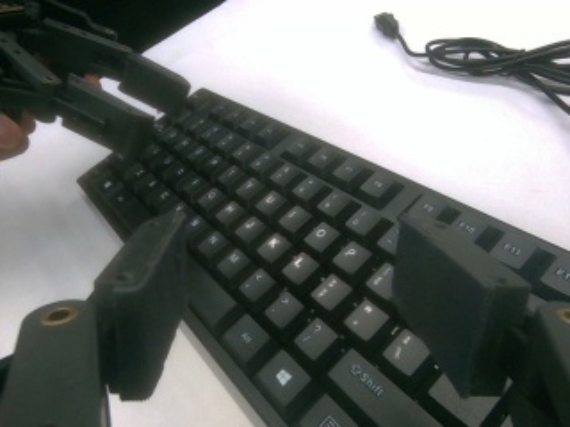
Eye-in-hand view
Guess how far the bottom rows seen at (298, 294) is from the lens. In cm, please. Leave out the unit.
17.3

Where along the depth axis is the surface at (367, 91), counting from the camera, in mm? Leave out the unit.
293

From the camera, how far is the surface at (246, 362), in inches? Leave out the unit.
6.1

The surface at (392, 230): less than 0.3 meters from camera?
yes

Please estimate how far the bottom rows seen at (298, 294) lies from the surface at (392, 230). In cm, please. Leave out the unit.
5.1

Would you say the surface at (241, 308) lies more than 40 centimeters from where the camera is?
no

